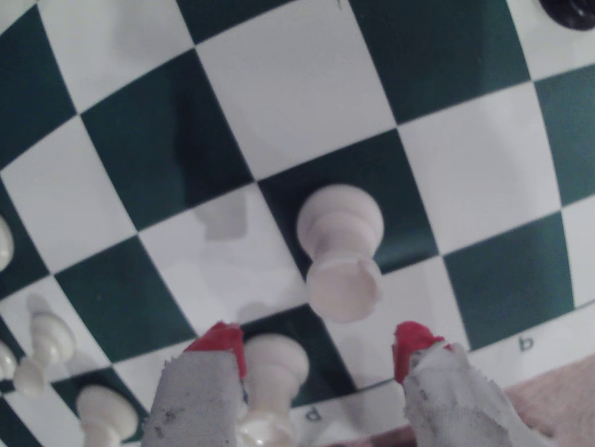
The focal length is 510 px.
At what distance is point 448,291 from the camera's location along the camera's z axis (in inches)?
5.40

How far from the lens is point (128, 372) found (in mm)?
154

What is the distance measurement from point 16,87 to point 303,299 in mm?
104

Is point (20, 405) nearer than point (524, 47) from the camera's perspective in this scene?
No

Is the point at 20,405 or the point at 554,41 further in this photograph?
the point at 20,405

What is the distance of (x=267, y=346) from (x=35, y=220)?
8.0cm

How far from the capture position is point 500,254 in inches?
5.19

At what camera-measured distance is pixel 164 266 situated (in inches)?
5.37

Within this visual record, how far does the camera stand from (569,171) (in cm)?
12.1

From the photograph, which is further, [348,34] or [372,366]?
[372,366]

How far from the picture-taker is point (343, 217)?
115 millimetres

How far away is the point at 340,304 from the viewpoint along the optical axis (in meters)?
0.101

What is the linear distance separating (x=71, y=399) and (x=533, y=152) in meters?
0.176

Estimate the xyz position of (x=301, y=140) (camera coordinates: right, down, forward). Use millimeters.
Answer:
(1, -20, 121)

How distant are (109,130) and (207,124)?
0.027m

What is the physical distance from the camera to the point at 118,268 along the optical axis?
0.451 ft

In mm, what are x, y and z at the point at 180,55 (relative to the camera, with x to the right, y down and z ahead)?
(-29, -40, 112)

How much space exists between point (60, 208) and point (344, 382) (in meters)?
0.101

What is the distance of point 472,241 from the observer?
0.130m

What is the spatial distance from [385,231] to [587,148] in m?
0.061

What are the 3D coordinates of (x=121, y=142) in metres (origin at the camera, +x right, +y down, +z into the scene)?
(-0.046, -0.021, 0.122)
